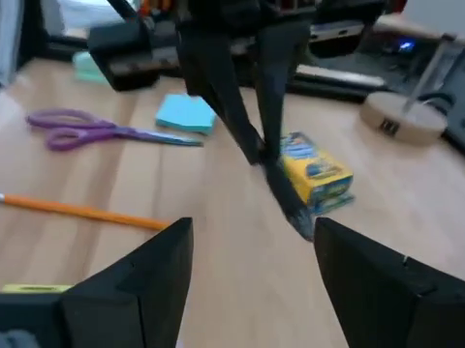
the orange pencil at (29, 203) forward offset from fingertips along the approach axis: 15.4 cm
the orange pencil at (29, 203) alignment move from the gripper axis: 18.2 cm left, 6.5 cm down
